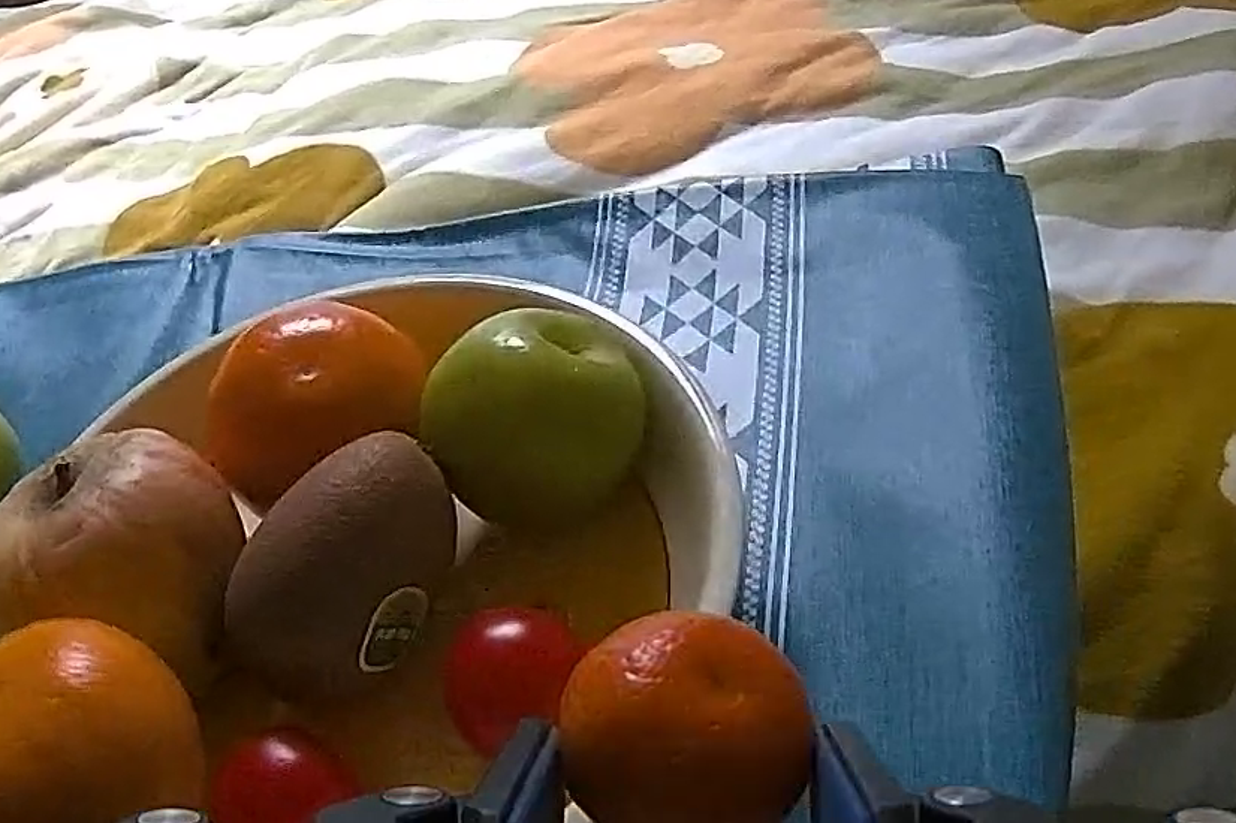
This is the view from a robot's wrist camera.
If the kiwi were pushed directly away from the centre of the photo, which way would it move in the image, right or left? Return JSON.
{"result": "left"}

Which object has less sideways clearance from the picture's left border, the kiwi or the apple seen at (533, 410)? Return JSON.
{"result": "the kiwi"}

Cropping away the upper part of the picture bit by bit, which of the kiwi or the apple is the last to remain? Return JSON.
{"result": "the kiwi"}

